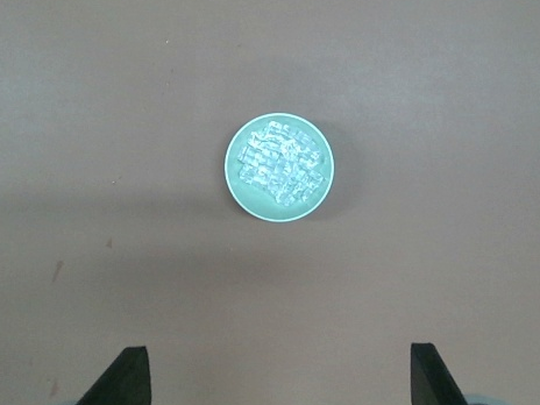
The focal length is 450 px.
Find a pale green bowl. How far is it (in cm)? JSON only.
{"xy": [251, 198], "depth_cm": 58.0}
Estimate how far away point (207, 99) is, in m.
0.597
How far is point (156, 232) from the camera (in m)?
0.618
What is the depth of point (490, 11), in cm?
58.4
